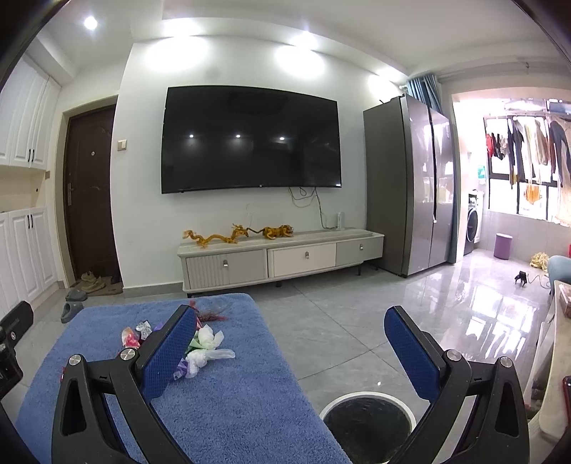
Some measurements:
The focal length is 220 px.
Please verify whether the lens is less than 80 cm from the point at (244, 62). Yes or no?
No.
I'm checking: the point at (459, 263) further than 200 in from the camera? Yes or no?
No.
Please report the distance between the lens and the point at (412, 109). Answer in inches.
The camera is 59.1 in from the point at (412, 109).
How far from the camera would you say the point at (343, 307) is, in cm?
About 142.3 cm.
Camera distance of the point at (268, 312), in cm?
I'd say 138.1 cm.
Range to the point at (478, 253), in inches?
Around 97.3 in.
